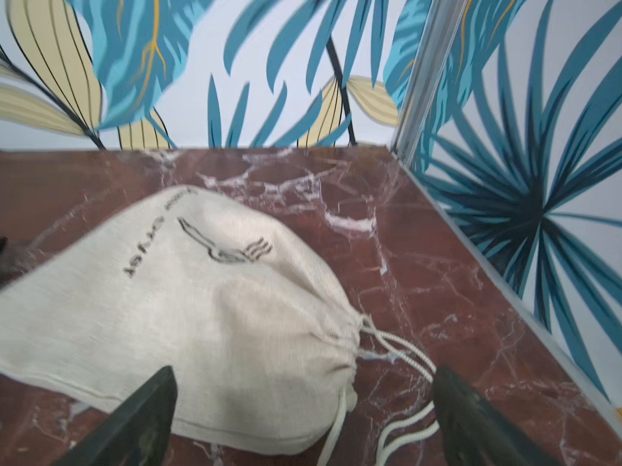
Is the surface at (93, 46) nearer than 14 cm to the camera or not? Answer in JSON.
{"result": false}

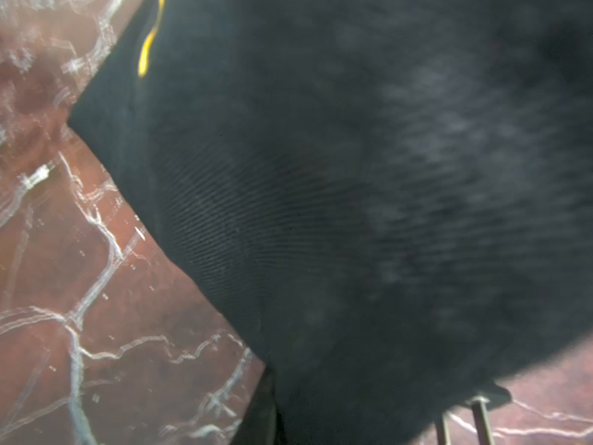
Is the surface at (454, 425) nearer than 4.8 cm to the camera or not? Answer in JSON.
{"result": false}

